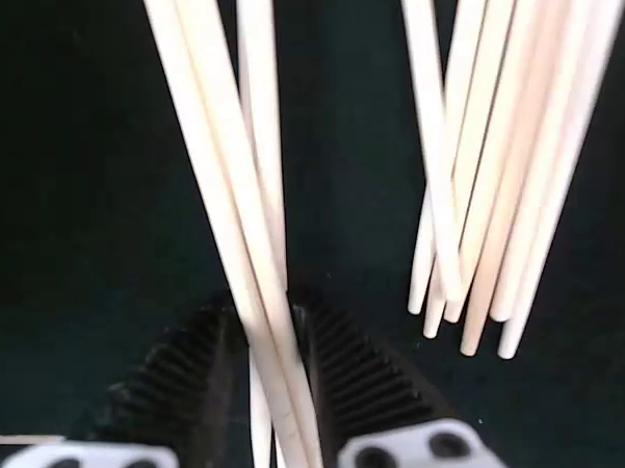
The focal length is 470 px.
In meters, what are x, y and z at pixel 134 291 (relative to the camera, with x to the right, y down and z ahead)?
(-0.054, 0.017, 0.142)

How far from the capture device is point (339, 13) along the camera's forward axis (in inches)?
4.21

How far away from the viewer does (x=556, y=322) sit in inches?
5.71

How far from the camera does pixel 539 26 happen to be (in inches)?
4.19

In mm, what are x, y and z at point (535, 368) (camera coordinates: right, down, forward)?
(71, 43, 153)

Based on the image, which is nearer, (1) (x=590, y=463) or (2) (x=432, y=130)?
(2) (x=432, y=130)

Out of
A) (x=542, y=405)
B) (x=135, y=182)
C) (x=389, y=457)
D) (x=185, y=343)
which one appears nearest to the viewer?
(x=389, y=457)

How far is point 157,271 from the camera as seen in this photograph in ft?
0.454

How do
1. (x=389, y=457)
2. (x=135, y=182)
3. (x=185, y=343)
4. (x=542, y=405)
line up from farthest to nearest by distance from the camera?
(x=542, y=405)
(x=135, y=182)
(x=185, y=343)
(x=389, y=457)

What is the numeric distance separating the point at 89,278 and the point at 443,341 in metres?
0.109

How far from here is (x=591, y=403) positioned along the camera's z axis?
16.0 centimetres

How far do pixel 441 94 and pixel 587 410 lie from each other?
121 mm

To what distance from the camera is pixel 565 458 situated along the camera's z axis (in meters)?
0.172

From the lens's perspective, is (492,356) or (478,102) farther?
(492,356)

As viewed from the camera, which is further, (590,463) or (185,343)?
(590,463)

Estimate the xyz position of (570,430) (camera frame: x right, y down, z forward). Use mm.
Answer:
(89, 67, 165)

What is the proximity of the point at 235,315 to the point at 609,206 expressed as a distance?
0.103 meters

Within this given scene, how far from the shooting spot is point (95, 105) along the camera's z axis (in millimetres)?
117

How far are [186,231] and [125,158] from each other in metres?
0.025

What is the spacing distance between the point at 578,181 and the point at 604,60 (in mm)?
30

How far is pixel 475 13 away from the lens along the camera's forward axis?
10.5 centimetres

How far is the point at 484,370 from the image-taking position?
15.4 cm

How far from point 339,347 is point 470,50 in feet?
0.241
